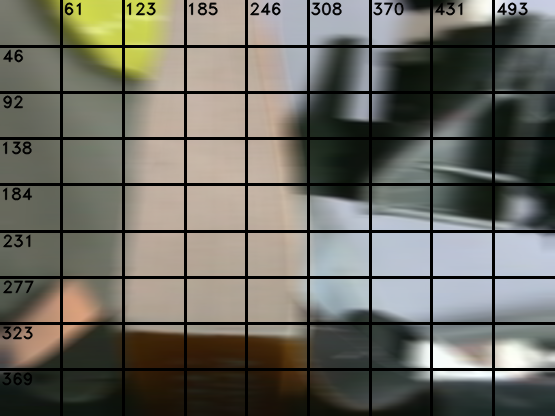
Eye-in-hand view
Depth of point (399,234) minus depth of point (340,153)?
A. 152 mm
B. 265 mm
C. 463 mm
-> C. 463 mm
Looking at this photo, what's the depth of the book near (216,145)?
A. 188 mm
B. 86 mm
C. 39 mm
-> B. 86 mm
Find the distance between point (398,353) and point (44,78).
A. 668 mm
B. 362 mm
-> B. 362 mm
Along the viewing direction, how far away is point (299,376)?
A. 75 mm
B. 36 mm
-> A. 75 mm
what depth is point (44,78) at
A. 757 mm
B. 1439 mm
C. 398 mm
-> C. 398 mm
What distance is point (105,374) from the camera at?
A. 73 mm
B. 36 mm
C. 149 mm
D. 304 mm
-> A. 73 mm
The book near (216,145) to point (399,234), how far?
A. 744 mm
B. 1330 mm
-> A. 744 mm
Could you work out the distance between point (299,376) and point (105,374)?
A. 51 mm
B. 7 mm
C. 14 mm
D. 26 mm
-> D. 26 mm
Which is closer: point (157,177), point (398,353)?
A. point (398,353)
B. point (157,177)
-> B. point (157,177)
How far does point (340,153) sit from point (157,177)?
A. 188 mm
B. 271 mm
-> B. 271 mm
